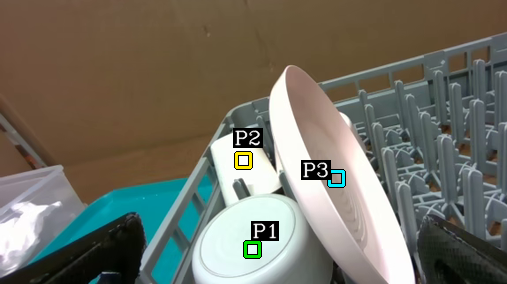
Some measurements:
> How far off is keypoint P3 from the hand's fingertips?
It's 0.172 m.
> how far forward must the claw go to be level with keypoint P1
Roughly 0.080 m.
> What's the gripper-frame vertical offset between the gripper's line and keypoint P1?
Move 0.098 m down.
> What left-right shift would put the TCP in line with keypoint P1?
Looks like 0.021 m left.
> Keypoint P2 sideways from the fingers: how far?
I'd say 0.045 m left.
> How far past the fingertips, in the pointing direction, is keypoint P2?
Keypoint P2: 0.219 m.
